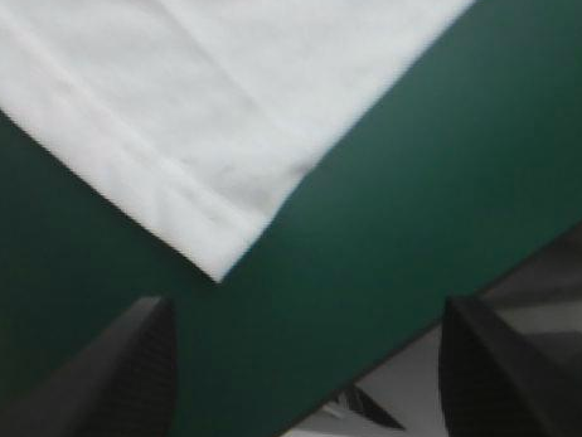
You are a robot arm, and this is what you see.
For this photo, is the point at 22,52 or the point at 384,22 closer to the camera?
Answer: the point at 22,52
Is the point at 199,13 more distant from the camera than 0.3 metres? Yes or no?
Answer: no
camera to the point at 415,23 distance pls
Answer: about 0.210 metres
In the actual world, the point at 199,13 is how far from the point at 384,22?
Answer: about 0.063 metres
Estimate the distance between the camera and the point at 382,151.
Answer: about 0.214 metres
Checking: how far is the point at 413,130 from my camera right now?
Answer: about 0.216 metres
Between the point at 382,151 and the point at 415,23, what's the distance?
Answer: about 0.046 metres
